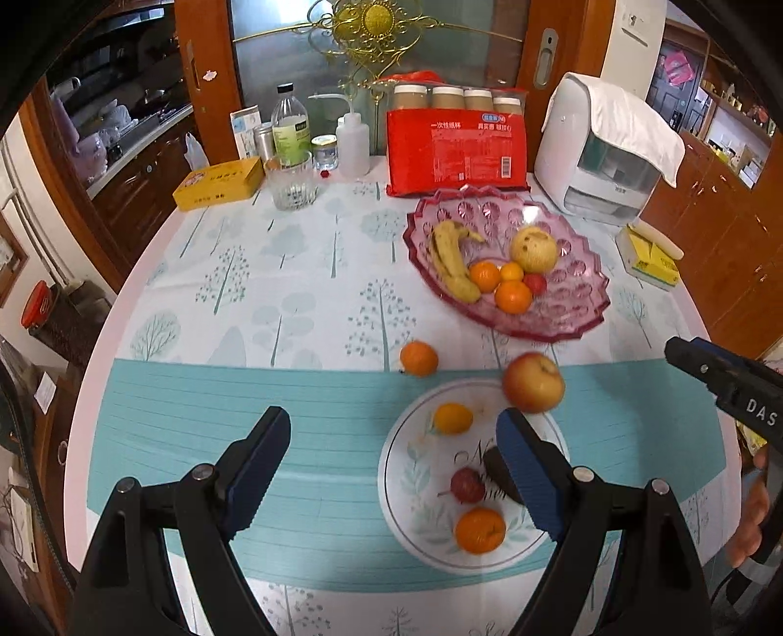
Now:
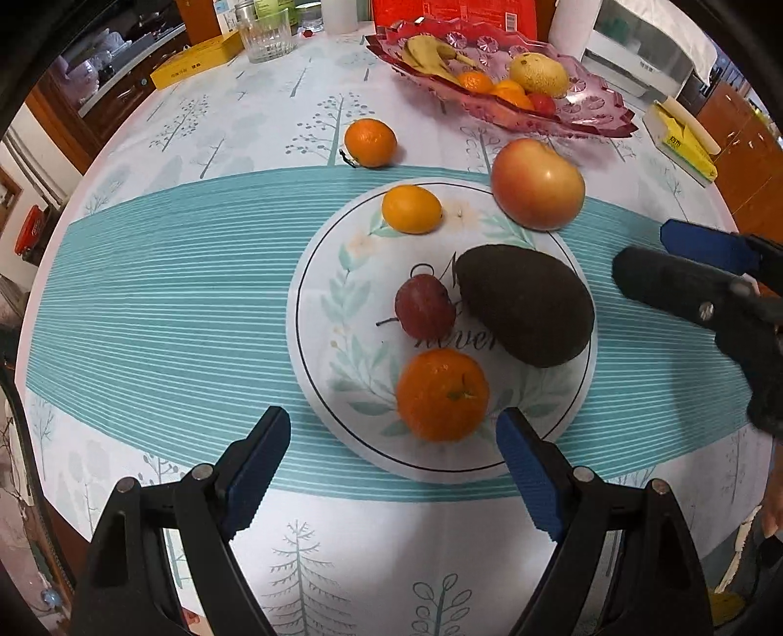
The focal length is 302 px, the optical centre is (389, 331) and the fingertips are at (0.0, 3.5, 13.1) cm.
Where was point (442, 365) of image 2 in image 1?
[478, 517]
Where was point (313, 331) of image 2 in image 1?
[399, 503]
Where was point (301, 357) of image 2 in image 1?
[393, 518]
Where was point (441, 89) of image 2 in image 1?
[465, 306]
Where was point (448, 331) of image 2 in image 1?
[481, 498]
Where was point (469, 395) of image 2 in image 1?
[496, 532]
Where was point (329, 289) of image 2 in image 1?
[404, 475]
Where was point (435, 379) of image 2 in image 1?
[478, 527]
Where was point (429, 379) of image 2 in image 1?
[472, 525]
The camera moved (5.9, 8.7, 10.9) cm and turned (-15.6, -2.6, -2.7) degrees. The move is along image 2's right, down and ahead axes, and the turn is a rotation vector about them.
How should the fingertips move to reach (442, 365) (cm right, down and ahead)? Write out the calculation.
Match in image 1: (478, 517)
Lens distortion: too large to triangulate
Depth by eye ≈ 13.2 cm
Right of the camera = (x - centre x) * depth / focal length = (442 - 389) * 13.2 / 302 = 2.3 cm
Down from the camera = (y - centre y) * depth / focal length = (365 - 331) * 13.2 / 302 = 1.5 cm
From the fingertips = (right, down, depth) - fingertips = (2.3, 1.5, 13.2) - (0.0, 3.5, 13.1) = (2.3, -2.0, 0.1) cm
Between the fingers? no
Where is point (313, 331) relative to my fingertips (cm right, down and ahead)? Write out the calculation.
Match in image 1: (399, 503)
Lens distortion: large, but it has little effect on this depth
Without the rotation = (399, 503) rotated by (15.6, 2.6, 2.7) degrees = (406, 407)
Shift in x = 406 - 313 = 93 px
Pixels from centre = 406 - 389 = 17 px
Depth = (focal length * move right - pixels from centre * move ahead) / shift = (302 * 5.9 - 17 * 10.9) / 93 = (1781.8 - 185.3) / 93 = 1596.5 / 93 = 17.2 cm
Right of the camera = (x - centre x) * depth / focal length = (313 - 389) * 17.2 / 302 = -4.3 cm
Down from the camera = (y - centre y) * depth / focal length = (331 - 331) * 17.2 / 302 = 0.0 cm
From the fingertips = (right, down, depth) - fingertips = (-4.3, 0.0, 17.2) - (0.0, 3.5, 13.1) = (-4.3, -3.5, 4.1) cm
Between the fingers? no
